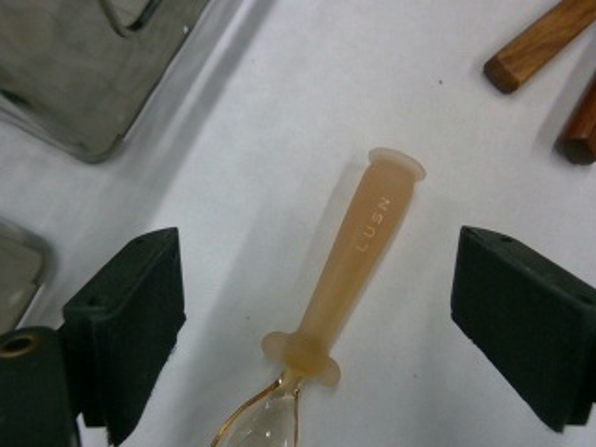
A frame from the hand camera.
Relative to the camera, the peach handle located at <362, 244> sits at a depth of 5.3 inches.
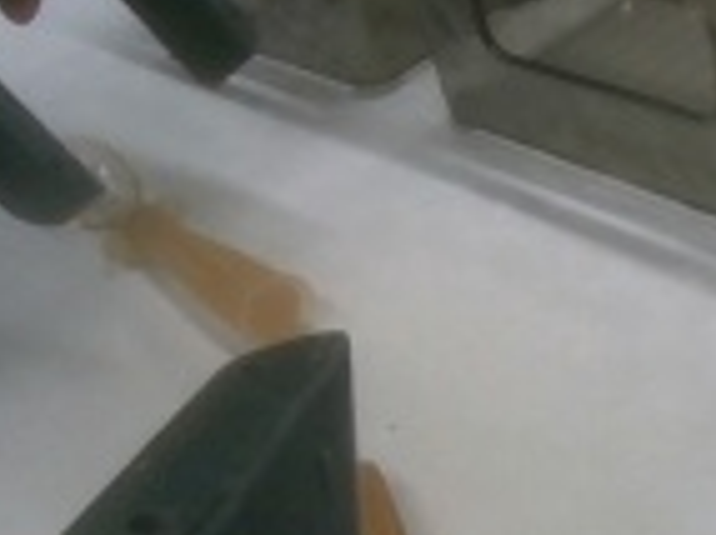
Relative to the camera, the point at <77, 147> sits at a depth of 16.0 inches.
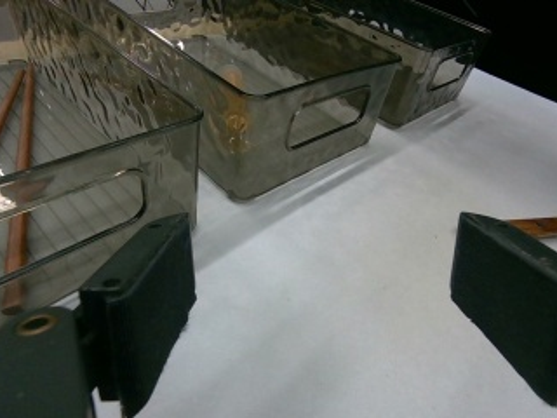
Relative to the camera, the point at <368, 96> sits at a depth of 11.0 inches.
